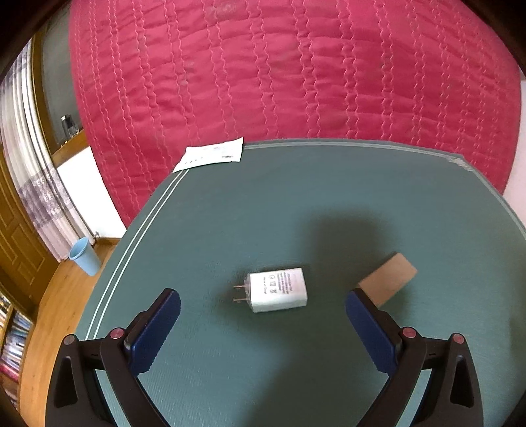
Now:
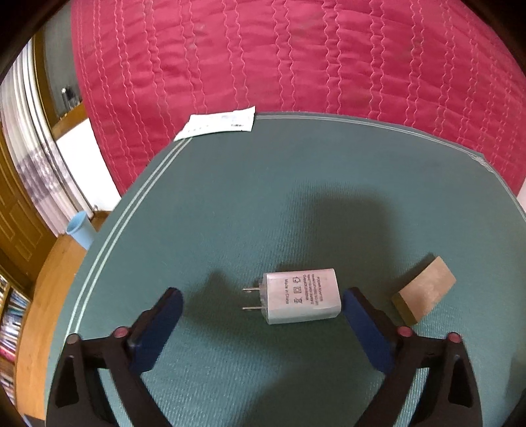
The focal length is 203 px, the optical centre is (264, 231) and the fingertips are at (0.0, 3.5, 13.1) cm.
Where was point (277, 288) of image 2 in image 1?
[257, 284]
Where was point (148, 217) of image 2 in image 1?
[156, 238]
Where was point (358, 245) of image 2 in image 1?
[327, 249]
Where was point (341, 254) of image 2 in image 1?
[315, 256]
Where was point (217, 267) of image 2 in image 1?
[213, 273]
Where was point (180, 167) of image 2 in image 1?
[180, 195]
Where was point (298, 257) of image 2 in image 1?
[278, 262]
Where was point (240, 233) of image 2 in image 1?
[232, 247]
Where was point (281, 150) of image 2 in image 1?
[265, 177]
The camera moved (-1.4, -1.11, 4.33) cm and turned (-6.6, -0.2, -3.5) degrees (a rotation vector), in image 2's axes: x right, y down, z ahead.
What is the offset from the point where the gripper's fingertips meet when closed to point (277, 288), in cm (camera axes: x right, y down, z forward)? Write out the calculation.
Same point in image 1: (257, 284)
Lens distortion: small
With the camera's turn undone = (257, 284) rotated by (6.6, 0.2, 3.5) degrees = (255, 259)
Parallax in y = 259 - 288 = -29 px
Pixels from centre = 259 - 231 = 28 px
Depth = (focal length × move down - pixels from centre × move ahead) / parallax = (203 × (-1.11) - 28 × 4.33) / (-29) = (-225.33 - 121.24) / (-29) = -346.57 / (-29) = 12.0 cm
Right of the camera ≈ 0.8 cm
Down from the camera ≈ 3.5 cm
From the fingertips = (right, down, depth) - fingertips = (0.8, 3.5, 12.0) - (0.0, 3.5, 13.1) = (0.8, 0.0, -1.1) cm
Between the fingers? yes
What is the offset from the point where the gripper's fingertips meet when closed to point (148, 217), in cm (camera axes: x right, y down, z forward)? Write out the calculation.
Same point in image 1: (156, 238)
Lens distortion: too large to triangulate
Depth by eye ≈ 19.7 cm
Right of the camera ≈ -12.8 cm
Down from the camera ≈ -1.4 cm
From the fingertips = (right, down, depth) - fingertips = (-12.8, -1.4, 19.7) - (0.0, 3.5, 13.1) = (-12.8, -4.9, 6.6) cm
Between the fingers? no
